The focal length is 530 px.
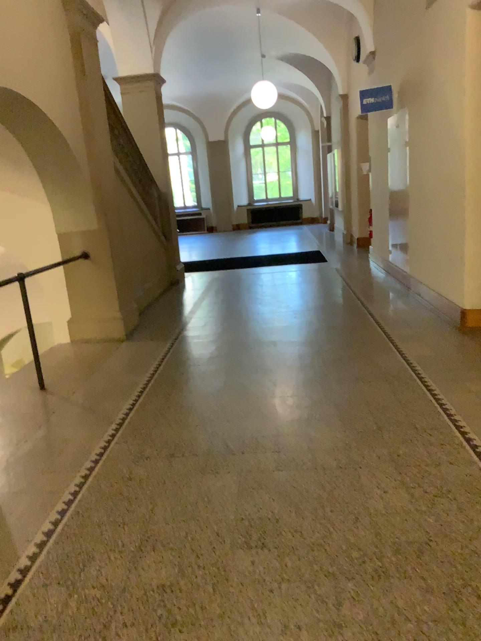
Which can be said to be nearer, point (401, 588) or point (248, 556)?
point (401, 588)

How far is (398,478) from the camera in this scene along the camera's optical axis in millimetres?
2611

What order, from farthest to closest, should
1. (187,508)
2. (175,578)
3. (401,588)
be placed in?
(187,508), (175,578), (401,588)

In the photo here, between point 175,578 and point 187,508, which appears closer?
point 175,578

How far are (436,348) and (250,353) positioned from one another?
1554mm

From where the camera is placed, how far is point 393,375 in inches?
154

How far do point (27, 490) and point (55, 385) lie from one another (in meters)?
1.68

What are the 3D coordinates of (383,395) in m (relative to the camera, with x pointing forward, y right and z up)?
(3.60, 0.97, -0.55)

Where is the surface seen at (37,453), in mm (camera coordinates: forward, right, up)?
(3223, -1216, -843)

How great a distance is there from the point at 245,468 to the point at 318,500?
1.61 ft

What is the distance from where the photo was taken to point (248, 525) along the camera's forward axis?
2.36 metres

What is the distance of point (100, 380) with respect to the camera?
4.41m

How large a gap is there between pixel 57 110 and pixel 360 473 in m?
3.96

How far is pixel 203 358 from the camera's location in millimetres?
4734

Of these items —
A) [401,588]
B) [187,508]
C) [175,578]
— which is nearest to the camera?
[401,588]

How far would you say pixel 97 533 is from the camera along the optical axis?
2385mm

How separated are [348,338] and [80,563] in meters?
3.24

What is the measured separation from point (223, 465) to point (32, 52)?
3.48m

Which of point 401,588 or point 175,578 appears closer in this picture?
point 401,588

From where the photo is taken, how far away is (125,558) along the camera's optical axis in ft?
7.25

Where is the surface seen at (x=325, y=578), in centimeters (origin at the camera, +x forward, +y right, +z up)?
(200, 32, -99)

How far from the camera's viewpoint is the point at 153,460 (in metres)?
3.00

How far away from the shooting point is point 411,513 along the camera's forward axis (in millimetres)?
2332
